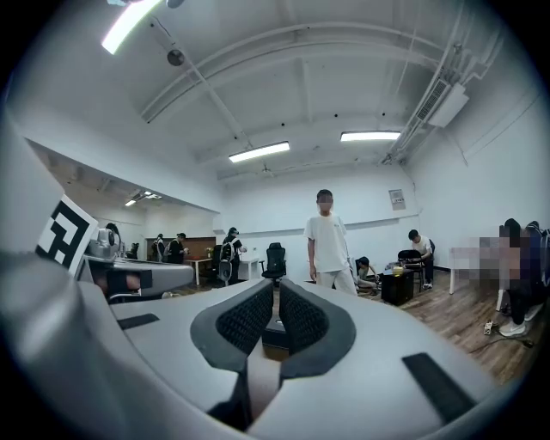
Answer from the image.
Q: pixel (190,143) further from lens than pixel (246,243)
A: No.
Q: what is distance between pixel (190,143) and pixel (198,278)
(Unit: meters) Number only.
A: 4.23
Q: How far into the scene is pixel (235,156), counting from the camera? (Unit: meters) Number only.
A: 2.53
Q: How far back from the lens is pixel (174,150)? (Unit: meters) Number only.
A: 2.46
